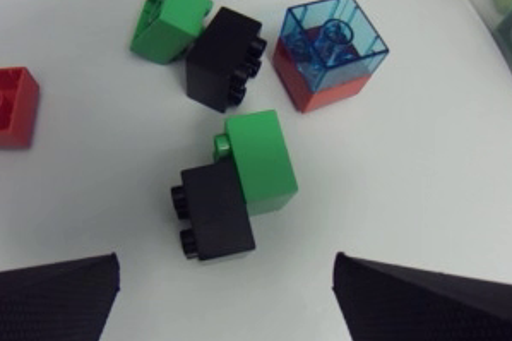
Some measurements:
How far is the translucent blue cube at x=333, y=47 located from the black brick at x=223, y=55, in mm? 43 millimetres
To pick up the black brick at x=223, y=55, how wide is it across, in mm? 27 millimetres
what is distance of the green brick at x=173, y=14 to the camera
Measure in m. 0.150 metres
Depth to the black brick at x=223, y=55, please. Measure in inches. 5.8 inches
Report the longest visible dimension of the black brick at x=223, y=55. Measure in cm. 4.2 centimetres
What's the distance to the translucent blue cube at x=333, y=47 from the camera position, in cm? 14.4 centimetres
